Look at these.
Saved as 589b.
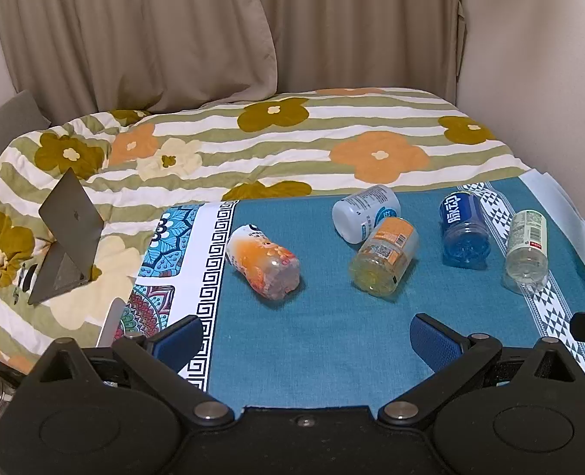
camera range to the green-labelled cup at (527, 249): 31.9 centimeters
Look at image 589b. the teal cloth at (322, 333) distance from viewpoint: 34.3 centimeters
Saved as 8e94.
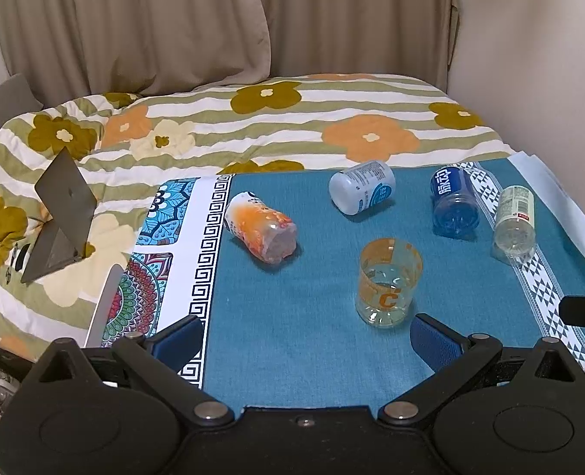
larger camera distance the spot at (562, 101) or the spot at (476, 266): The spot at (562, 101)
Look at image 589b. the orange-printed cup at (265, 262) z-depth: 35.0 centimeters
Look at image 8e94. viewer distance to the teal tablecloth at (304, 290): 36.7 centimeters
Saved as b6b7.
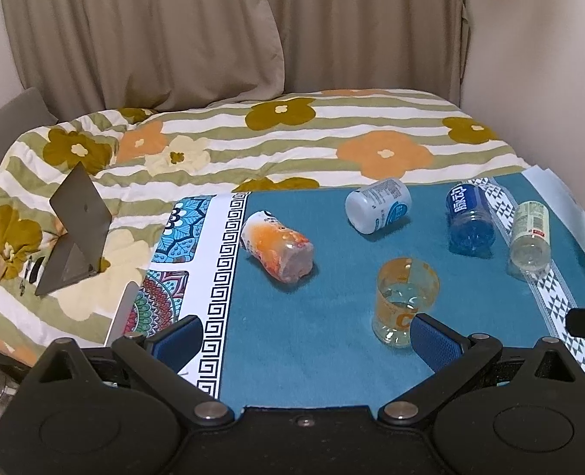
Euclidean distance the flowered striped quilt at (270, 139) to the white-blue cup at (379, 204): 72.3 centimeters
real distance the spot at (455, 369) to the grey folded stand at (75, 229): 78.5 centimeters
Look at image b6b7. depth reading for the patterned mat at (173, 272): 42.4 centimeters
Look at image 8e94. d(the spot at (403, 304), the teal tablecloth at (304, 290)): 11.7 centimeters
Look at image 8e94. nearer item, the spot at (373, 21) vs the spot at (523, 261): The spot at (523, 261)
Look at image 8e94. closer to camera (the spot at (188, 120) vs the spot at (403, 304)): The spot at (403, 304)
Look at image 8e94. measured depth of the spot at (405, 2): 113.7 centimeters
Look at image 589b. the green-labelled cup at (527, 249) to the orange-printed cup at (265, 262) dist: 31.7 centimeters
